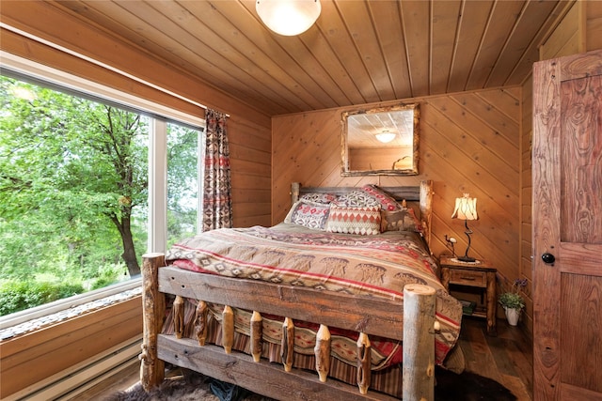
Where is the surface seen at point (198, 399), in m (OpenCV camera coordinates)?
(-0.58, 1.12, 1.44)

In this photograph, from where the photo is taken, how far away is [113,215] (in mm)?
2043

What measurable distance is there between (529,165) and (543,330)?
5.34 feet

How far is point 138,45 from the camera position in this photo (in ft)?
6.55

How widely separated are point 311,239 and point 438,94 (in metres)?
2.37

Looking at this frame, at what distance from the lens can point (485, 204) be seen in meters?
2.75

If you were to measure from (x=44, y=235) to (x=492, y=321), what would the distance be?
11.6 feet

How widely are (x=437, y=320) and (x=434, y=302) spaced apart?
158 millimetres

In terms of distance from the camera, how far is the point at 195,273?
1.43 metres

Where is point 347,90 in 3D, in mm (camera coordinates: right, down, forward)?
(522, -1234, 2857)

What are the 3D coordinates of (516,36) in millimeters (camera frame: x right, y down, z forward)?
(1561, -1191, 1843)

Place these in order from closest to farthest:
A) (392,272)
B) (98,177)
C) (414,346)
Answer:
(414,346)
(392,272)
(98,177)

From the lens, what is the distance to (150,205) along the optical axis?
7.48 feet

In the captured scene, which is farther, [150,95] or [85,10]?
[150,95]

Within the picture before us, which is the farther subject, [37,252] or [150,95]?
[150,95]

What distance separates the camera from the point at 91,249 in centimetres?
190

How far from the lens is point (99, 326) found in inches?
71.5

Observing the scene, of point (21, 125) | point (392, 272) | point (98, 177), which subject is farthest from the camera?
point (98, 177)

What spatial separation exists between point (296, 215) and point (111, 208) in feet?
5.45

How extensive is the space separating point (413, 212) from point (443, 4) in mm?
1816

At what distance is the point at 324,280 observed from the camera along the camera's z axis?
1186mm

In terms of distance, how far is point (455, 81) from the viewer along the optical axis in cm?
259
